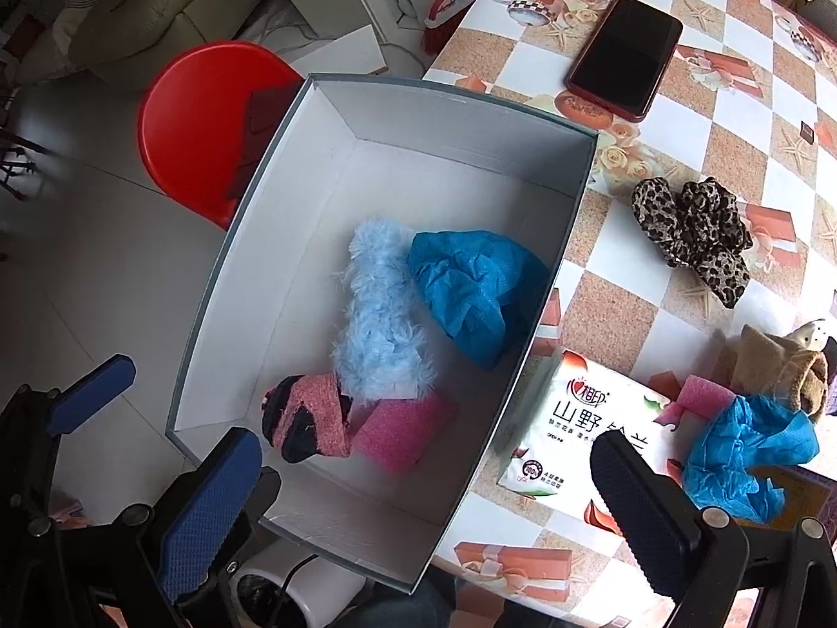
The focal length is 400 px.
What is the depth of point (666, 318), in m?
0.26
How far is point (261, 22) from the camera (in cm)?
109.8
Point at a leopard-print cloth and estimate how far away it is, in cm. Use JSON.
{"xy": [696, 226], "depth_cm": 22.7}
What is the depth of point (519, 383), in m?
0.28
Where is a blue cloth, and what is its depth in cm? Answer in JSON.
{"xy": [482, 285], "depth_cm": 20.7}
